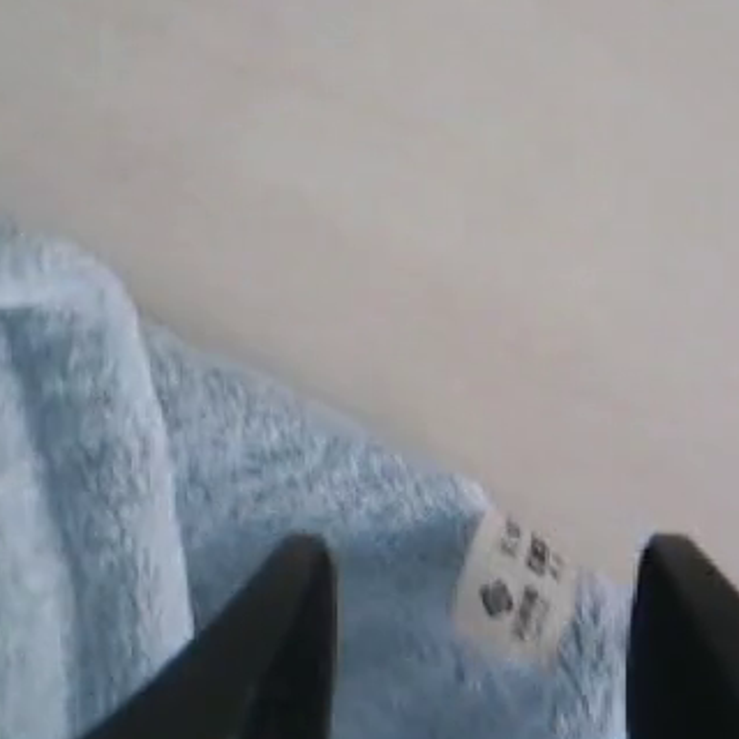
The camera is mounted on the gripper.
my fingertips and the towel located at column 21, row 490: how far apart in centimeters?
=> 11.0 centimeters
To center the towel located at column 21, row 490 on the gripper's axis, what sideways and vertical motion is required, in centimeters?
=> 8.0 centimeters left and 2.4 centimeters down
